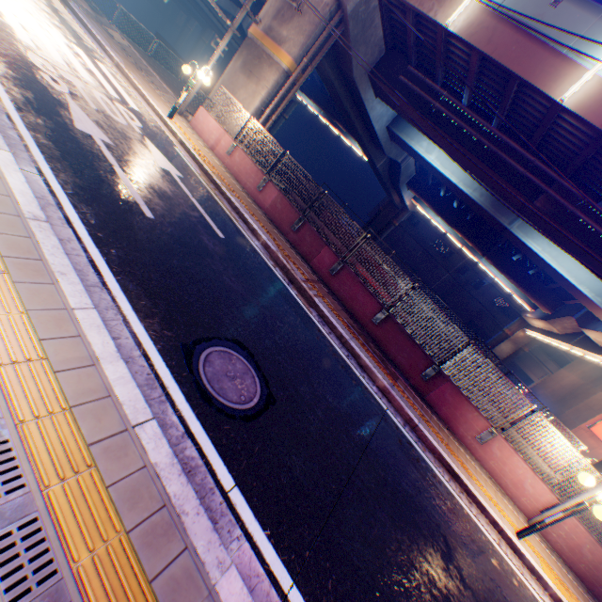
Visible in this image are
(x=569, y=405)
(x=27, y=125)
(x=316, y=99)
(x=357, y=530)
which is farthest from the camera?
(x=316, y=99)

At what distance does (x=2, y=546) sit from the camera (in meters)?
1.69

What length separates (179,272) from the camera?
17.3 feet

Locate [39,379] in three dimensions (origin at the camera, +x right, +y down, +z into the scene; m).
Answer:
(-2.07, 0.62, 2.38)

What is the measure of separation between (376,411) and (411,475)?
1.41 m

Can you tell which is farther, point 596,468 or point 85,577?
point 596,468

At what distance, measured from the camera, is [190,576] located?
219 cm

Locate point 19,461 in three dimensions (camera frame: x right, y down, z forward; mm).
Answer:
(-1854, 1055, 1980)

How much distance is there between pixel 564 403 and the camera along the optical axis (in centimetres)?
2584

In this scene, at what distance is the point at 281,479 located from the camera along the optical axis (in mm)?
3674

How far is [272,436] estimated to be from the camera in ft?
13.3

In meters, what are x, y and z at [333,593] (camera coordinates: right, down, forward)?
(0.34, 3.02, 3.12)

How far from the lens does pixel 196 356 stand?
4102 mm

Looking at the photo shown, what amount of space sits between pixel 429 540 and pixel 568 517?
6184 mm

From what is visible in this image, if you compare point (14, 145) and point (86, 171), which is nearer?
point (14, 145)

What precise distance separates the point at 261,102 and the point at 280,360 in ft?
44.3

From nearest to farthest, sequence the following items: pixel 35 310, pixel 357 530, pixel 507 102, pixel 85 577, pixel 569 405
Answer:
pixel 85 577 < pixel 35 310 < pixel 357 530 < pixel 507 102 < pixel 569 405

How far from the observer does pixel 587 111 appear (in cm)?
950

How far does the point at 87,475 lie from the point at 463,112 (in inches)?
696

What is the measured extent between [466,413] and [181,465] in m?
8.85

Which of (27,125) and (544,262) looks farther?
(544,262)

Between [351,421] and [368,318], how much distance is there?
499 centimetres

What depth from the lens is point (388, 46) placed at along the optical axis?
15266 millimetres
